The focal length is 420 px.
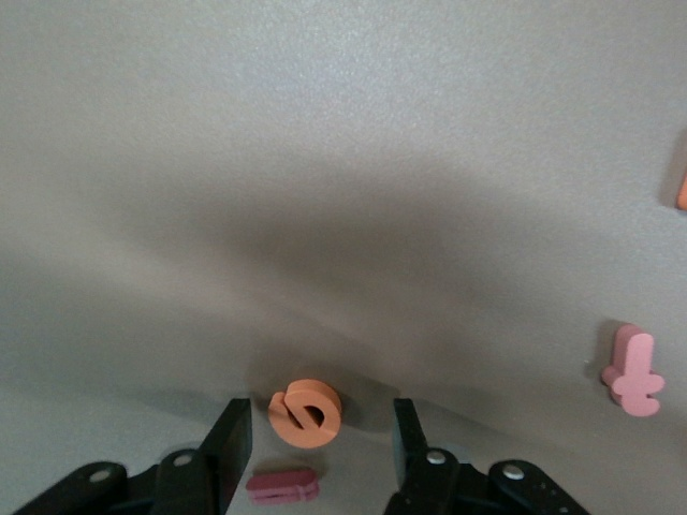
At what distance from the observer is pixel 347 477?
0.166 meters

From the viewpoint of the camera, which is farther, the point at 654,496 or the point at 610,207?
the point at 654,496

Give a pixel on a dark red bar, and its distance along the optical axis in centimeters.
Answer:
[282,486], 16.3 centimeters

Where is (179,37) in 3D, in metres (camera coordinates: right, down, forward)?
(-0.049, -0.067, 0.122)

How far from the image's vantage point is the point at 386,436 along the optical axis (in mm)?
159

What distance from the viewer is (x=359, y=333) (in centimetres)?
14.7

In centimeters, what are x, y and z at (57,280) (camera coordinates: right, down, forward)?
(-10.2, 0.6, 14.6)

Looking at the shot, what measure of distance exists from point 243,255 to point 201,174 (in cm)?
3.0

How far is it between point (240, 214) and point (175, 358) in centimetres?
6.1

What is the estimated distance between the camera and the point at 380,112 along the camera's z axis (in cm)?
12.6

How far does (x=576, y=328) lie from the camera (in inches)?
5.67

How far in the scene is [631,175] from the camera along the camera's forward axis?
12.8cm

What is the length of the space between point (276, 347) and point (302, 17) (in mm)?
107

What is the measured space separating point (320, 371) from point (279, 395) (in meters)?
0.018

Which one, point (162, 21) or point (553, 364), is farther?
point (553, 364)

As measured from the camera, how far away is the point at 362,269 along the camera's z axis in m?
0.141

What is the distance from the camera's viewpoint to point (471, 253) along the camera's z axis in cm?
13.8
